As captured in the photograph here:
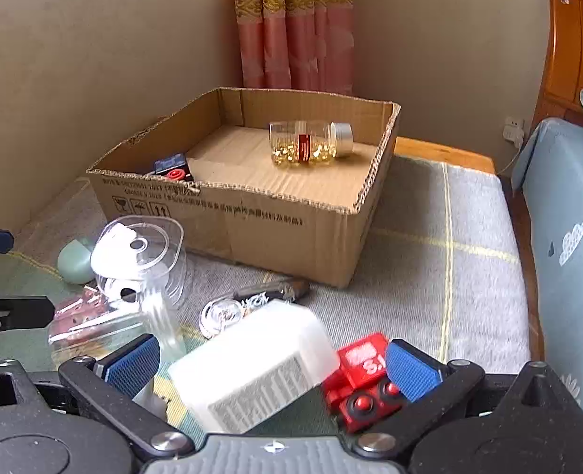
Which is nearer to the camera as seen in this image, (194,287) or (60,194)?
(194,287)

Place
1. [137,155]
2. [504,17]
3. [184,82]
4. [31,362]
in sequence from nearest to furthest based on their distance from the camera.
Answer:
[31,362]
[137,155]
[184,82]
[504,17]

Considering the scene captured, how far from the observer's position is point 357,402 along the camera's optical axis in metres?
0.177

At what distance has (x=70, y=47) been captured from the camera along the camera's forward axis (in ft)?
1.226

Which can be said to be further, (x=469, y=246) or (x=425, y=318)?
(x=469, y=246)

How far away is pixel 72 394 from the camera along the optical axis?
7.2cm

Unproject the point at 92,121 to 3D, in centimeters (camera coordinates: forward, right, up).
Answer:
(46.0, -30.1, 18.3)

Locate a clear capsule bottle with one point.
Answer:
(310,144)

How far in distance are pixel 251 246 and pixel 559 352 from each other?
0.729m

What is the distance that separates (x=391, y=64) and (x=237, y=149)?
110.1cm

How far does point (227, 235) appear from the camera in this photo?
0.279 metres

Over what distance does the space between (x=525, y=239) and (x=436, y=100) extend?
654 millimetres

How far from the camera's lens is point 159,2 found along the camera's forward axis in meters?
0.510

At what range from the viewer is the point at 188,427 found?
0.194 m

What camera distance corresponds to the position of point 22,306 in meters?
0.143

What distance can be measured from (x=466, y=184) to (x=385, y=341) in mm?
277

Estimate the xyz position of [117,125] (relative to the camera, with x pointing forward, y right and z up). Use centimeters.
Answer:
(51.2, -28.4, 18.8)

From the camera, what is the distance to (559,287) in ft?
2.189
